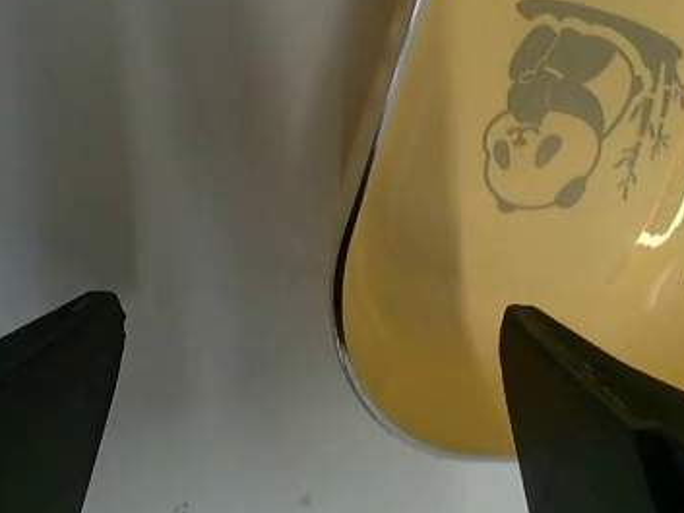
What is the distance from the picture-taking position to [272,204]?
160mm

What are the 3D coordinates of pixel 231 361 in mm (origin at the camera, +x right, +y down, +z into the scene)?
(-25, 23, 173)

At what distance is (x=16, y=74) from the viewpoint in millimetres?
131

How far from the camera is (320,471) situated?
19.7 cm

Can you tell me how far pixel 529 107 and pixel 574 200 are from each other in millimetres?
27

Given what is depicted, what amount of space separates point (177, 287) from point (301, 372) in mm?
39

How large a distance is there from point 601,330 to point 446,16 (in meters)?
0.09

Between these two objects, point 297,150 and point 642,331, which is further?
point 642,331

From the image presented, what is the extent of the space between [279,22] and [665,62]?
0.09 metres

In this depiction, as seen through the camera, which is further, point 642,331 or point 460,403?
point 642,331

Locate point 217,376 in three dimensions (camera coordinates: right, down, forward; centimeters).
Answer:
(-2.8, 2.7, 17.3)

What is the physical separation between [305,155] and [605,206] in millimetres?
79

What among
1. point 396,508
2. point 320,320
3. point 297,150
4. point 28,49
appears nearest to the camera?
point 28,49

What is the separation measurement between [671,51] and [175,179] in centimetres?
11.7

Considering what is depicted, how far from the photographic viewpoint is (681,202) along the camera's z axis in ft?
0.63

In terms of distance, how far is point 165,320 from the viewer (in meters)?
0.16

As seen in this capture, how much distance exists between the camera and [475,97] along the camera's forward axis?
163 mm

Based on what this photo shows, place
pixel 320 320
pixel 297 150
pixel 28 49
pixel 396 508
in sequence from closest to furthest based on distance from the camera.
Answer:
pixel 28 49 → pixel 297 150 → pixel 320 320 → pixel 396 508

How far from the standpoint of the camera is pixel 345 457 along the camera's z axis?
0.651ft

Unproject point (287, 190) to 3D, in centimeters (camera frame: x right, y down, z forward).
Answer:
(-1.1, -1.4, 15.9)

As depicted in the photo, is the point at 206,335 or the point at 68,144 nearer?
the point at 68,144

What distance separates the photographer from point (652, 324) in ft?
0.64

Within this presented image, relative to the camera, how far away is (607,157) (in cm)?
18.4
